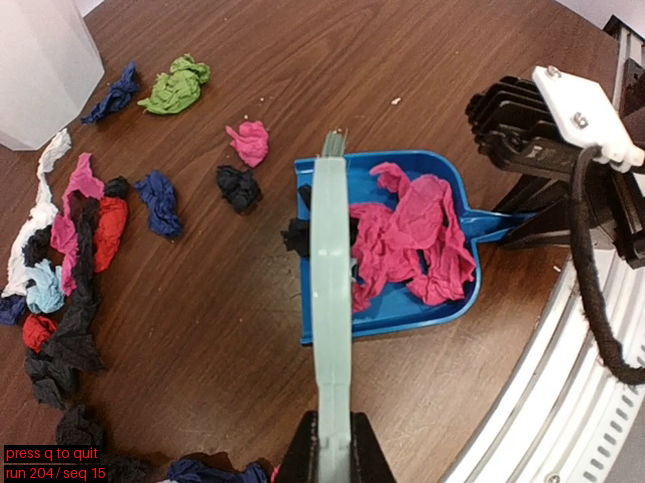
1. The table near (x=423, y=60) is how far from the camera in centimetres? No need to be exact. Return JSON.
{"estimate_cm": 28}
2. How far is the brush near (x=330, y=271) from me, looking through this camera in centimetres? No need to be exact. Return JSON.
{"estimate_cm": 8}
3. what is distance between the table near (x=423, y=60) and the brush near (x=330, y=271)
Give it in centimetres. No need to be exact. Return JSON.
{"estimate_cm": 28}
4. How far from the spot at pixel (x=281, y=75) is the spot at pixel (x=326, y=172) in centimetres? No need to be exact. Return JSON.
{"estimate_cm": 22}
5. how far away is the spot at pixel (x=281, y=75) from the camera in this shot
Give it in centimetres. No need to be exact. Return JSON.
{"estimate_cm": 27}
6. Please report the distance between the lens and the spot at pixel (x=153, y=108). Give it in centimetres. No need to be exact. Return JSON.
{"estimate_cm": 26}
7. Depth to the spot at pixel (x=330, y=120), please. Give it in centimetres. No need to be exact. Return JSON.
{"estimate_cm": 26}
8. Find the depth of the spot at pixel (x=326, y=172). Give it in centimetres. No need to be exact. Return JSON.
{"estimate_cm": 10}
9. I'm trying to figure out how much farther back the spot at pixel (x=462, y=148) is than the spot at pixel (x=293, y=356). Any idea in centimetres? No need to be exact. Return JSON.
{"estimate_cm": 4}
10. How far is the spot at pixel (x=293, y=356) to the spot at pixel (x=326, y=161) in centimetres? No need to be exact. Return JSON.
{"estimate_cm": 14}
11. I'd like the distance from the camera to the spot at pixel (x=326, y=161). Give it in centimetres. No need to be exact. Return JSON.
{"estimate_cm": 10}
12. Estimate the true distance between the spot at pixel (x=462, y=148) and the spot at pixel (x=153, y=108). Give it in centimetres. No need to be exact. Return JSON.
{"estimate_cm": 27}
